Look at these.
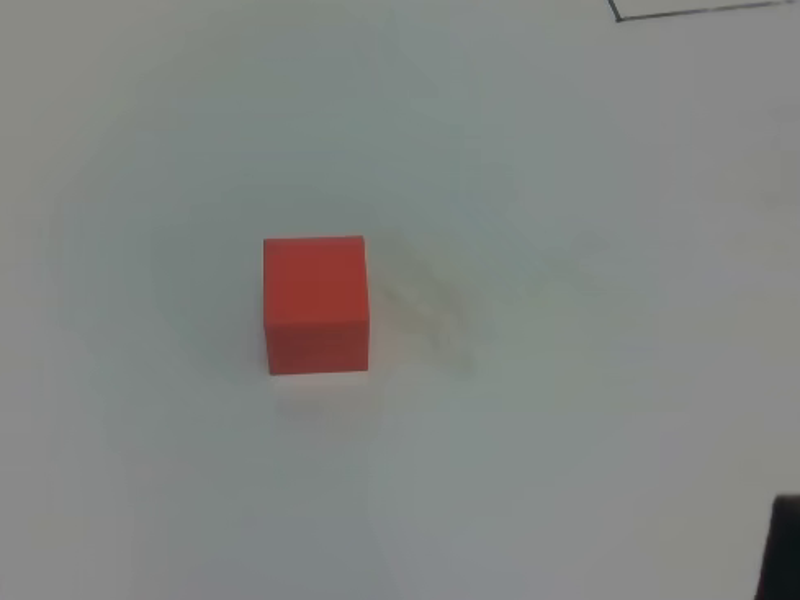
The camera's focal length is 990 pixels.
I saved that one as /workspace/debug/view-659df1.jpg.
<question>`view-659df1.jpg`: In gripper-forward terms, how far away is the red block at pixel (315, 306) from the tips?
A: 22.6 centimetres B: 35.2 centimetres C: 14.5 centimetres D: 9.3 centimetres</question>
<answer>A</answer>
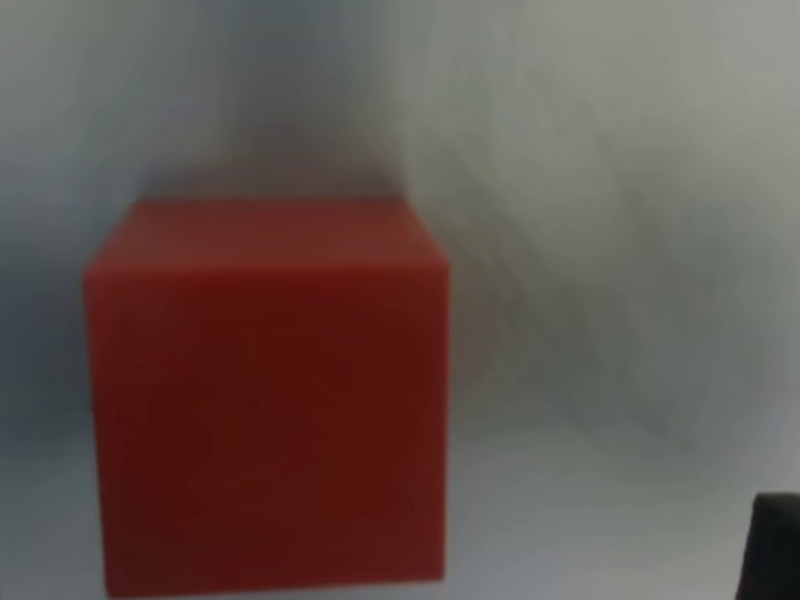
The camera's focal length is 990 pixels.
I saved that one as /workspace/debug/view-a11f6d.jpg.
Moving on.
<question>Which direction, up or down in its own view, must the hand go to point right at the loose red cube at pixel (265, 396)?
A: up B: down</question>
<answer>A</answer>
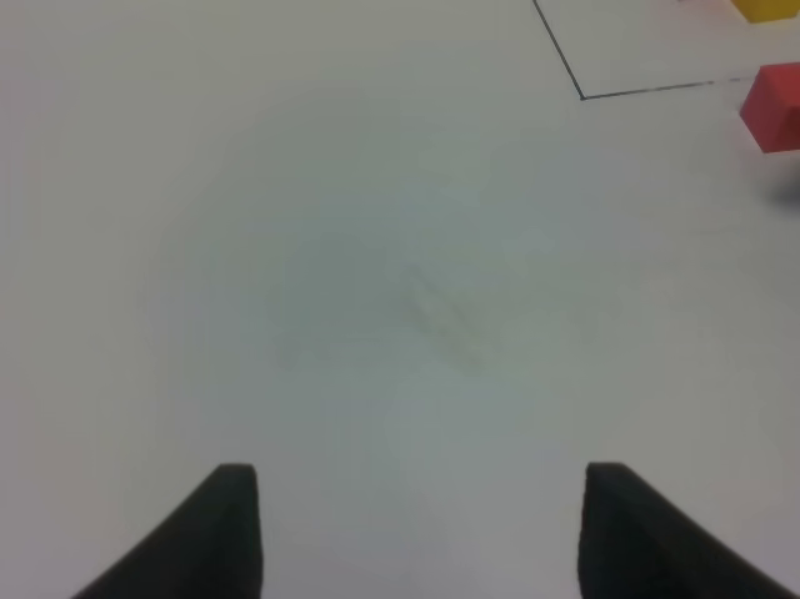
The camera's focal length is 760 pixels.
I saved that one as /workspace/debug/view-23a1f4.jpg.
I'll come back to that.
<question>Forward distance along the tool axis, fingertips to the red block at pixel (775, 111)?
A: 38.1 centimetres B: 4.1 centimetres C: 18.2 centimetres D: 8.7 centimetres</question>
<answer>A</answer>
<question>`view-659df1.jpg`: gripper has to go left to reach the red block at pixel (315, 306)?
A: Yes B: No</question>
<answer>A</answer>
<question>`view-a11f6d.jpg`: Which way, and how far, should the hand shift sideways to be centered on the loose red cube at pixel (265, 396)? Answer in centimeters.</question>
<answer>left 1.3 centimetres</answer>
